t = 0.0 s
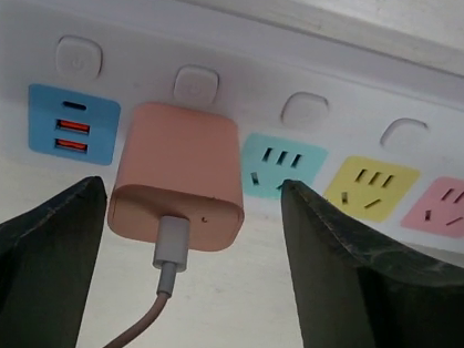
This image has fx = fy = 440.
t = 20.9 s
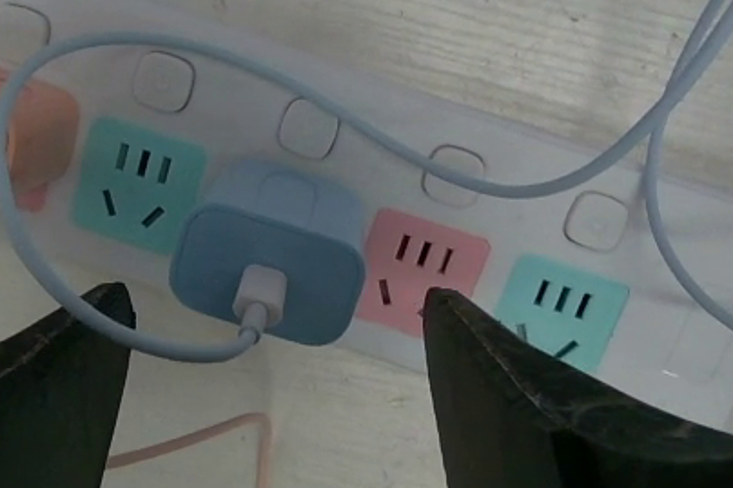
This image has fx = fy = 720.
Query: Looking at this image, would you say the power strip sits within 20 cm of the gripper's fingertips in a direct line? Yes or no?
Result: Yes.
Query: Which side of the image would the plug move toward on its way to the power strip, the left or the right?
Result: Right.
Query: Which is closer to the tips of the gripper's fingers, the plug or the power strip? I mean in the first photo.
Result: The plug.
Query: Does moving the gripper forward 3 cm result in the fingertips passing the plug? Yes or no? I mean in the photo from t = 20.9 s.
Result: Yes.
